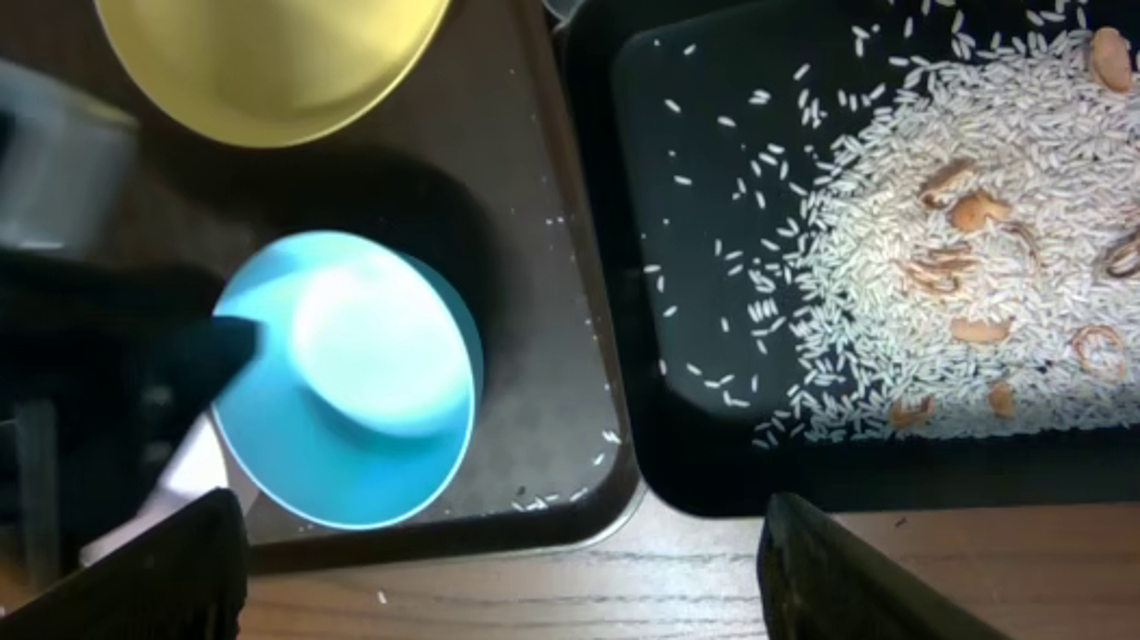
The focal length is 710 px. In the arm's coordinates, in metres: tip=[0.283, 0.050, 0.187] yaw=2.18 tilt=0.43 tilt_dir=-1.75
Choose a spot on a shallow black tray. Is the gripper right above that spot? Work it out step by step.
Shallow black tray: pixel (675, 454)
Spot straight below the gripper: (647, 324)
Gap right in the image ≈ 0.012 m
Gap up in the image ≈ -0.052 m
Image right, in the arm's axes = (cos(yaw), sin(yaw)) = (cos(2.18), sin(2.18)) = (-0.572, 0.820)
Image up, in the arm's axes = (-sin(yaw), cos(yaw)) = (-0.820, -0.572)
Move = gap right × image right + gap up × image up = 0.012 × (-0.572, 0.820) + (-0.052) × (-0.820, -0.572) = (0.036, 0.040) m
New position = tip + move = (0.283, 0.050) + (0.036, 0.040) = (0.319, 0.090) m
Distance to move = √(0.036² + 0.040²) = 0.054 m
Lined up (within 0.02 m)? 0.054 ≥ 0.02, so no
